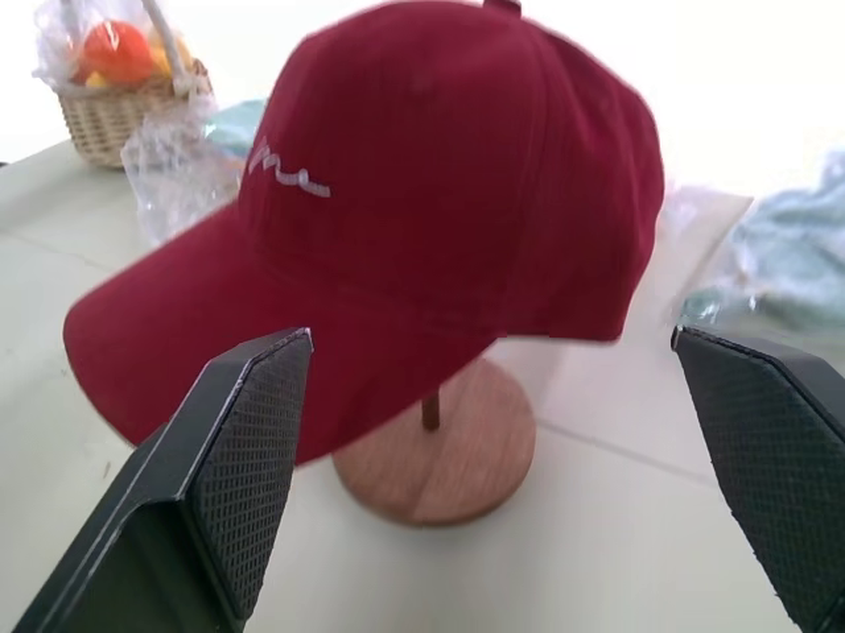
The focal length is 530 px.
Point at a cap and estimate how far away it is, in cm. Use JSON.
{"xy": [450, 194], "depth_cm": 16.5}
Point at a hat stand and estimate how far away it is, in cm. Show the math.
Location: (453, 458)
Edge pixels: (371, 510), (530, 405)
Apparent span = sqrt((530 - 371)**2 + (510 - 405)**2) = 191 px
Physical span ~ 12.5 cm
Distance from the camera = focal length * physical span / apparent span = 530 * 12.5 / 191 = 34.7 cm
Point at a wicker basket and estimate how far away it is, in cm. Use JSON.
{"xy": [103, 115], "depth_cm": 65.0}
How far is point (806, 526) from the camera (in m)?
0.067
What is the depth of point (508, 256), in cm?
16.9
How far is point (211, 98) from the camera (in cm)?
70.2
